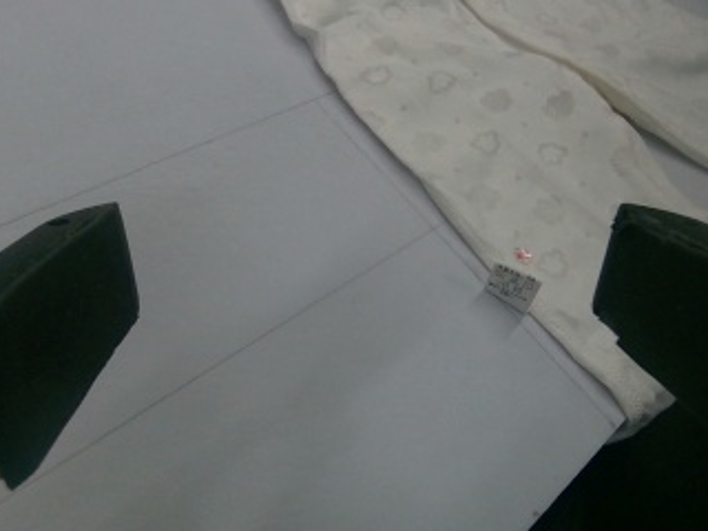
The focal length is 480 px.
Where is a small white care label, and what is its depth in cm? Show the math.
Location: (512, 286)
Endpoints: (490, 276), (534, 298)
Size in pixels = √((534 − 490)² + (298 − 276)²) = 49 px
True size ≈ 1.9 cm
Distance from the camera = focal length × true size ÷ size in pixels = 480 × 1.9 ÷ 49 = 18.6 cm
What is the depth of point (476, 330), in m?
0.195
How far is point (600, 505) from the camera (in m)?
0.168
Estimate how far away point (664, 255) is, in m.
0.074
